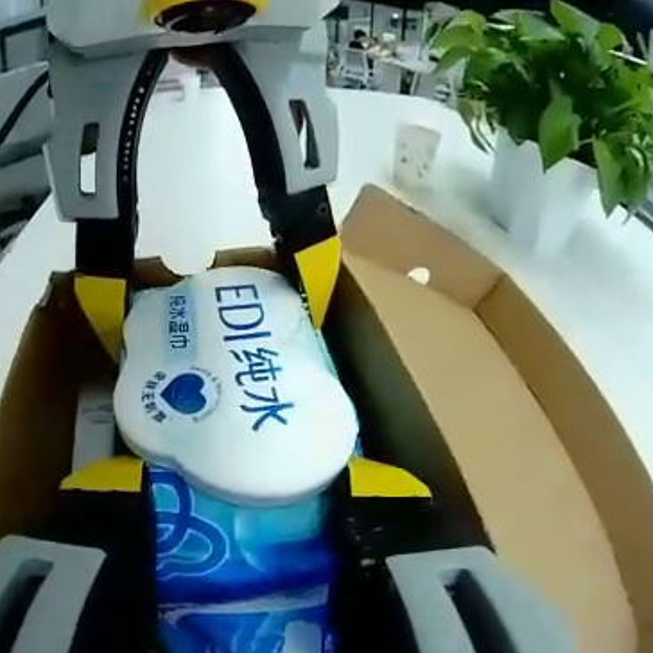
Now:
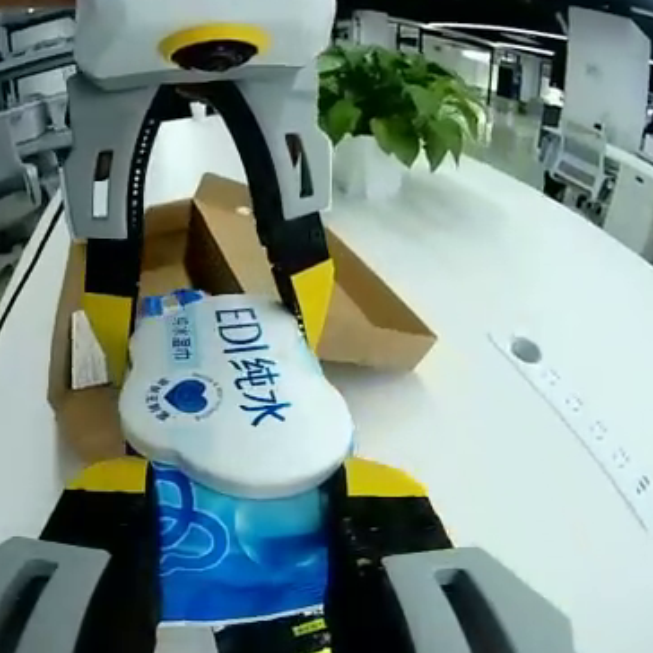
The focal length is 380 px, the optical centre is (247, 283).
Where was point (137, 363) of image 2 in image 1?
moved
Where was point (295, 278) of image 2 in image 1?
moved
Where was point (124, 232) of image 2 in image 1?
moved
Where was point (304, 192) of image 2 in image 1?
moved
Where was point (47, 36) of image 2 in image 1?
out of view
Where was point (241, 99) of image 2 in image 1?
moved
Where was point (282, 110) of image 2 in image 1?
moved
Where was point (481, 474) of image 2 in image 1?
out of view
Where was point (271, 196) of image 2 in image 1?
moved
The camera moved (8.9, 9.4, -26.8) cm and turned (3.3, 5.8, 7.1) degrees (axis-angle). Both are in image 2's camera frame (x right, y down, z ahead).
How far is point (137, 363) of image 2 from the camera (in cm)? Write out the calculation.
Match in image 1: it moved, so can't triangulate
Depth by eye ≈ 12.9 cm
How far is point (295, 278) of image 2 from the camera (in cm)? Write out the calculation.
Match in image 1: it moved, so can't triangulate
Depth by eye ≈ 15.9 cm
